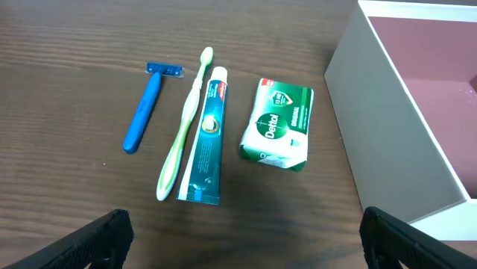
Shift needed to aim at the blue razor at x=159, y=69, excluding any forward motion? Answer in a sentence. The end effector points straight at the blue razor at x=159, y=69 after shifting 9.1 centimetres to the left and 1.8 centimetres up.
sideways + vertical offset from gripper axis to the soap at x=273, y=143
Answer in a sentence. The sideways and vertical offset from the gripper's axis to the soap at x=273, y=143 is 2.9 centimetres to the right and 2.3 centimetres down.
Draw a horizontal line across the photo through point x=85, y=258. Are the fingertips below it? No.
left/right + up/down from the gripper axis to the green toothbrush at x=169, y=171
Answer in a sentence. To center the green toothbrush at x=169, y=171 on the tool axis, the gripper moves 5.9 centimetres to the left and 4.5 centimetres down.
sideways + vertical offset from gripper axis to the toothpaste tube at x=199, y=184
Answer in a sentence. To line the gripper up with the toothpaste tube at x=199, y=184 in its own frame, it should move 3.3 centimetres to the left and 5.1 centimetres down.
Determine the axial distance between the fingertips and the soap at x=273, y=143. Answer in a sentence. Measured along the approach axis, the fingertips are short of the soap at x=273, y=143 by 10.9 centimetres.
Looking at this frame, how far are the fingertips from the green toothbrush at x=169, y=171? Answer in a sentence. Distance from the claw tips to the green toothbrush at x=169, y=171 is estimated at 12.4 centimetres.
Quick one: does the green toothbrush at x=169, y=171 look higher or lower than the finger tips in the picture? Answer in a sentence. In the picture, the green toothbrush at x=169, y=171 appears higher than the finger tips.
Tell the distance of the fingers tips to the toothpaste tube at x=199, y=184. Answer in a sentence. From the fingertips, the distance to the toothpaste tube at x=199, y=184 comes to 10.9 centimetres.
